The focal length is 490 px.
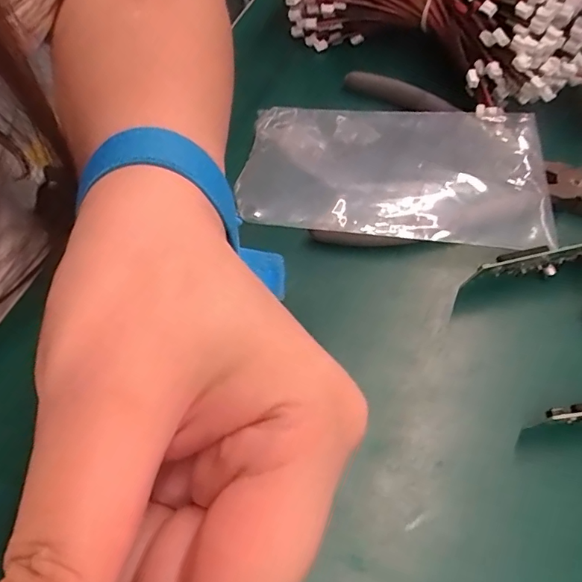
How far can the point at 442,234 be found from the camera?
0.208m

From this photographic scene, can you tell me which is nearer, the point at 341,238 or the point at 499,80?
the point at 341,238

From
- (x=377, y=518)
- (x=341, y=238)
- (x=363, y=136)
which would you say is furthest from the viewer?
(x=363, y=136)

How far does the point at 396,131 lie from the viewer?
0.238m

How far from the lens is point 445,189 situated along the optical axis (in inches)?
8.63

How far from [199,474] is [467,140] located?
0.201m

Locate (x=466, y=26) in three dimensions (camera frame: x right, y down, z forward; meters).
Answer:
(0.085, -0.128, 0.239)

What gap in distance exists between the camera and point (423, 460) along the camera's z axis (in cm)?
17.2

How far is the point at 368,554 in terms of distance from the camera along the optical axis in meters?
0.159

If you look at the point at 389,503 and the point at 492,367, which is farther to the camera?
the point at 492,367

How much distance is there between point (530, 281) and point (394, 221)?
0.063 meters

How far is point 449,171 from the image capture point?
0.222 metres

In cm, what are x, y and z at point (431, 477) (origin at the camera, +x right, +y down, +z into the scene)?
(4.8, 6.4, 17.0)

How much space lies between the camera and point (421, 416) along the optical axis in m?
0.181

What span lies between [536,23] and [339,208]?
125mm

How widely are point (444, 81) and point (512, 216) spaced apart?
0.096 metres

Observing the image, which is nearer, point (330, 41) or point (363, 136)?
point (363, 136)

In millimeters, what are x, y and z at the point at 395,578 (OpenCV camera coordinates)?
(33, 91, 156)

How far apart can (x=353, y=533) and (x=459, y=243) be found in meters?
0.123

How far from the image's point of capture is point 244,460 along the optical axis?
8.6 centimetres

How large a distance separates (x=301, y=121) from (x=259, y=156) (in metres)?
0.031

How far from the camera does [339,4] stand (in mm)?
265

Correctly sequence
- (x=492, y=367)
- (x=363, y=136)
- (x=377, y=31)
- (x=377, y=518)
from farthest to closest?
(x=377, y=31), (x=363, y=136), (x=492, y=367), (x=377, y=518)
